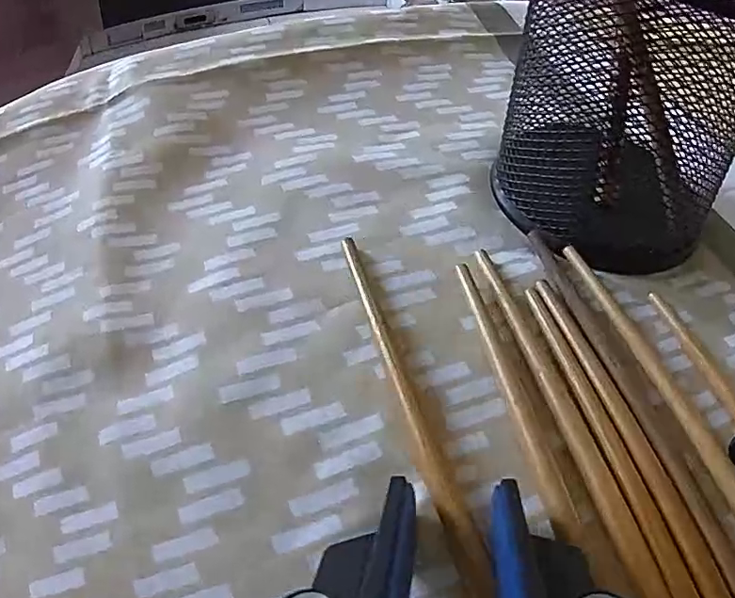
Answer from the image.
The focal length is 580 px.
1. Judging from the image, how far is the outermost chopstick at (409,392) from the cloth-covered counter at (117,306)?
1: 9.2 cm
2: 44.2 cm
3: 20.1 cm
1
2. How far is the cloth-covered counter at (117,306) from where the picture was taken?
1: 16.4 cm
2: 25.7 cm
1
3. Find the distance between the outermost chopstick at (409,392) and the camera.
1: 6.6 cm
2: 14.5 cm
2
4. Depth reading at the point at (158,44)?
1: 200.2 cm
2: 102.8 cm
1
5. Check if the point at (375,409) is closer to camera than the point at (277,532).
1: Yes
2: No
2
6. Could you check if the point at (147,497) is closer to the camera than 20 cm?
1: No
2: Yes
2
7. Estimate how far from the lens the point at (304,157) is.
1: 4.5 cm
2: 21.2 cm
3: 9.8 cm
2
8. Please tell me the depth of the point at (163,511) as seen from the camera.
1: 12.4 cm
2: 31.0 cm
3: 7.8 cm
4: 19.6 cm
1
